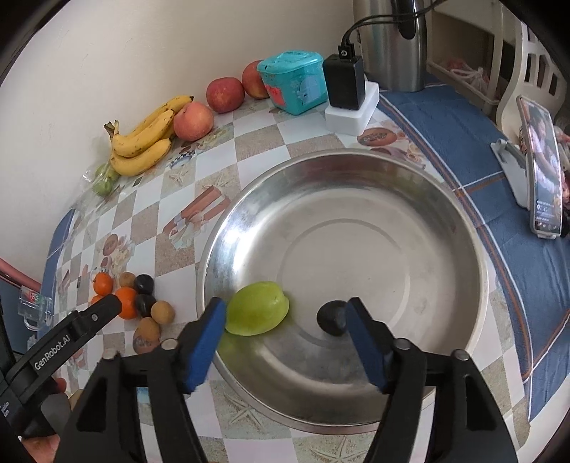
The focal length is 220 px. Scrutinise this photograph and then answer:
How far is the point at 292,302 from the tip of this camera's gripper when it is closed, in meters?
0.06

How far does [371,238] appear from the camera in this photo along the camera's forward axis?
18.6 cm

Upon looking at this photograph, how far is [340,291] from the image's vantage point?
176 mm

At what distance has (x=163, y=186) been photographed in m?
0.30

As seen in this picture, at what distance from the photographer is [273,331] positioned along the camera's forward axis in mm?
175

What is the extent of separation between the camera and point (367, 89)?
0.24 m

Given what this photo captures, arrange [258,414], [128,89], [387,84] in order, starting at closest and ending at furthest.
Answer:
[258,414] < [387,84] < [128,89]

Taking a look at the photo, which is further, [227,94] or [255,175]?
[227,94]

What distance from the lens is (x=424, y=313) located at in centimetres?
14.5

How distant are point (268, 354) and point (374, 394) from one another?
9.4 centimetres

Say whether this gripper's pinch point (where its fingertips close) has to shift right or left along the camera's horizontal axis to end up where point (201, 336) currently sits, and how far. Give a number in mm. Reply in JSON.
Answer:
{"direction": "left", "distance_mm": 35}

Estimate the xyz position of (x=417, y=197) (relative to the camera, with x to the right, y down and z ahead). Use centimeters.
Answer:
(12.3, -4.4, 17.1)

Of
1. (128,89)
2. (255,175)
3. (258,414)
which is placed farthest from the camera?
(128,89)

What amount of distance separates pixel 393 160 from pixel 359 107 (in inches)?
3.90

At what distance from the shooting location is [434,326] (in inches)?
5.37

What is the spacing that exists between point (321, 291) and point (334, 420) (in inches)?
4.18

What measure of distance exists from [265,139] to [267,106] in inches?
4.09

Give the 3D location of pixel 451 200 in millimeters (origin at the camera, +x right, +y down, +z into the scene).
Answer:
(142, -38, 143)

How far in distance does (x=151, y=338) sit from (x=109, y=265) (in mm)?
187

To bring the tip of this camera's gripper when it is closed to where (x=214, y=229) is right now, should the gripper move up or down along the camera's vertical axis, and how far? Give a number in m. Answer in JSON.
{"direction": "up", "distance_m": 0.050}

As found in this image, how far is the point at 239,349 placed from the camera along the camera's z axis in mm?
161

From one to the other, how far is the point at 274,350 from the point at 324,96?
1.137 ft

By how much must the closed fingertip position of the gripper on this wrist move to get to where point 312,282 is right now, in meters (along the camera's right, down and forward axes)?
(0.024, -0.005, 0.056)

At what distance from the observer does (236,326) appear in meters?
0.15

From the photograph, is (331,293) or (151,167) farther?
(151,167)

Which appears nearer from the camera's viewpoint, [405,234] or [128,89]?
[405,234]

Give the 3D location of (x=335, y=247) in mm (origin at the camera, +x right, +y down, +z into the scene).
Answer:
(46, 2, 192)
